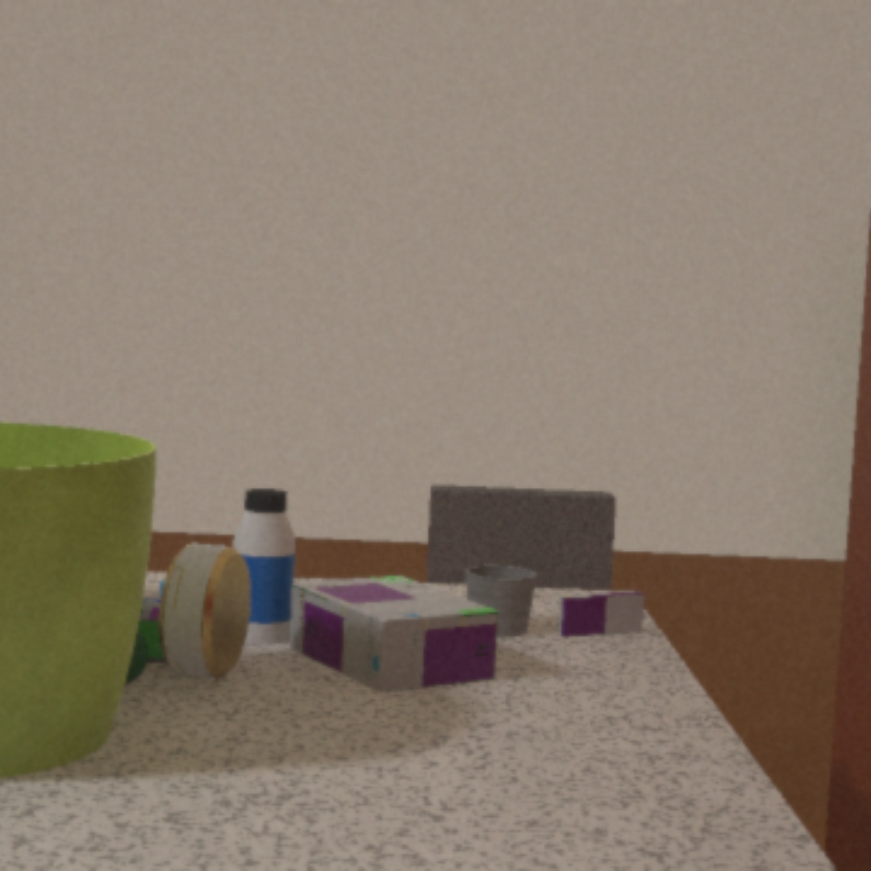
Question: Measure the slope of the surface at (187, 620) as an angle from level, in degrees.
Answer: 87°

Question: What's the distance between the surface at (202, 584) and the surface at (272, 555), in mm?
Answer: 132 millimetres

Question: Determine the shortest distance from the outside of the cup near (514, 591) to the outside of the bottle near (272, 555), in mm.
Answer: 134 millimetres

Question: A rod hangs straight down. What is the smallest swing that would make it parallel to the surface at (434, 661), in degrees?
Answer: 0°

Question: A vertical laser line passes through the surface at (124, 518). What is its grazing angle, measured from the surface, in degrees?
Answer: 3°

